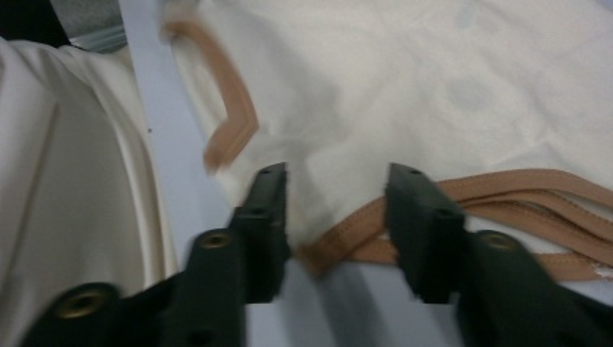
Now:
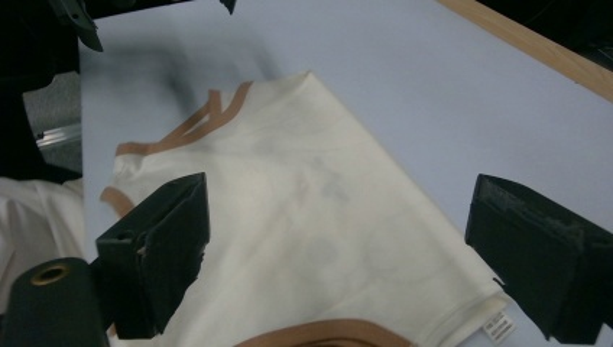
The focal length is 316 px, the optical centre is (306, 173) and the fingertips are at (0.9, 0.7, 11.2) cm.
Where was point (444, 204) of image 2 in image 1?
out of view
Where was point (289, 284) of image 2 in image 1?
[435, 131]
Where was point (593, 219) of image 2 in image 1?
out of view
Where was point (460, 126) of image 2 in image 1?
out of view
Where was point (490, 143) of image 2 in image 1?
out of view
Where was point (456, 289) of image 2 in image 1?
out of view
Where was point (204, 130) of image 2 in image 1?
out of view
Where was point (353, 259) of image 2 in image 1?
[519, 102]
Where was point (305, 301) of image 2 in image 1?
[462, 151]
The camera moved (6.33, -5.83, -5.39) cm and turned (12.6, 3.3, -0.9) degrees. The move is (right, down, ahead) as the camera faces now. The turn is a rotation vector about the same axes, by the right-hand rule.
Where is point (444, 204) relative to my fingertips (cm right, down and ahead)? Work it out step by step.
Match in image 1: out of view, so can't triangulate
Estimated depth ≈ 24.5 cm
Right of the camera = (x − centre x) × depth ÷ focal length = (444 − 306) × 24.5 ÷ 316 = 10.7 cm
Down from the camera = (y − centre y) × depth ÷ focal length = (204 − 173) × 24.5 ÷ 316 = 2.4 cm
From the fingertips = (right, down, depth) − fingertips = (10.7, 2.4, 24.5) − (0.9, 0.7, 11.2) = (9.8, 1.7, 13.3) cm
Is that point where the fingertips would close? no
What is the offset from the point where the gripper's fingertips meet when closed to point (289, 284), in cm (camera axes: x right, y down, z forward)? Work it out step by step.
Match in image 1: (435, 131)
Lens distortion: small
Without the rotation = (435, 131) rotated by (-12.6, -3.3, 0.9) degrees = (414, 203)
Shift in x = 414 − 289 = 125 px
Pixels from centre = 414 − 306 = 108 px
Depth = (focal length × move right − pixels from centre × move ahead) ÷ shift = (316 × 6.33 − 108 × (-5.39)) ÷ 125 = (2000.28 − (-582.12)) ÷ 125 = 2582.4 ÷ 125 = 20.7 cm
Right of the camera = (x − centre x) × depth ÷ focal length = (289 − 306) × 20.7 ÷ 316 = -1.1 cm
Down from the camera = (y − centre y) × depth ÷ focal length = (284 − 173) × 20.7 ÷ 316 = 7.3 cm
From the fingertips = (right, down, depth) − fingertips = (-1.1, 7.3, 20.7) − (0.9, 0.7, 11.2) = (-2.0, 6.6, 9.5) cm
Is that point where the fingertips would close? no
